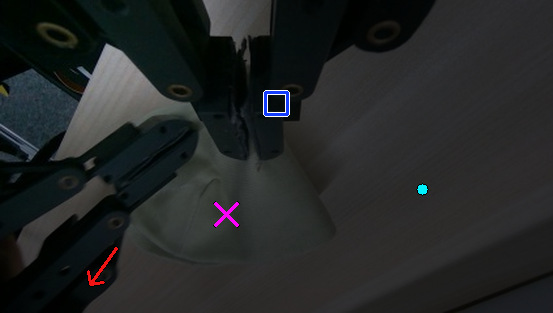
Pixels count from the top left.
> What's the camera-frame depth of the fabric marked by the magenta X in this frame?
About 12.7 cm.
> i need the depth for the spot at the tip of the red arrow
About 10.8 cm.
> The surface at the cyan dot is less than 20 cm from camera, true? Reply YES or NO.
YES.
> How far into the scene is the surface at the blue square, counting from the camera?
About 7.2 cm.
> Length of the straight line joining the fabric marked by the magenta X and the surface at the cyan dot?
About 9.5 cm.
